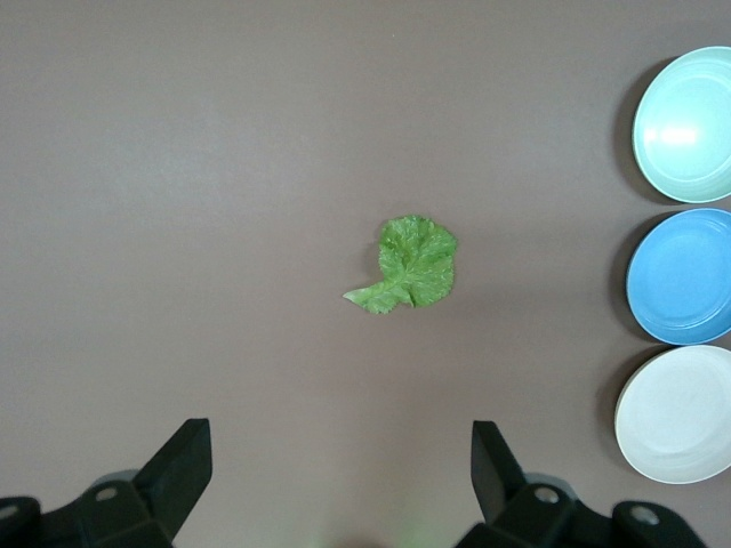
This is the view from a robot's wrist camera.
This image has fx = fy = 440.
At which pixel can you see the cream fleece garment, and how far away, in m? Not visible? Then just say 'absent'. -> absent
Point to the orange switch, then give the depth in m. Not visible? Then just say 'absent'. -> absent
